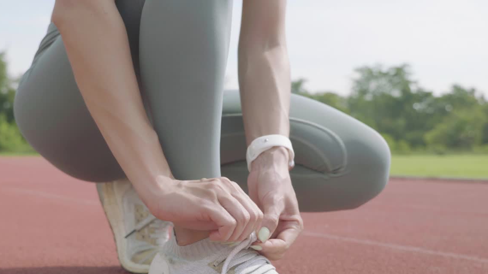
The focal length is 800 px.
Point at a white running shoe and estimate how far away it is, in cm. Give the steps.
Position in the image: (132, 225)
Endpoints: (112, 182), (149, 269)
Size in the image = √((149 - 112)² + (269 - 182)²) = 95 px
Physical size ≈ 13.7 cm
Distance = focal length · physical size / size in the image = 800 · 13.7 / 95 = 115.4 cm
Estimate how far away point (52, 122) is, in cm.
105.4
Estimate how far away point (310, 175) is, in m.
1.10
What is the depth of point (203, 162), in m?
0.86
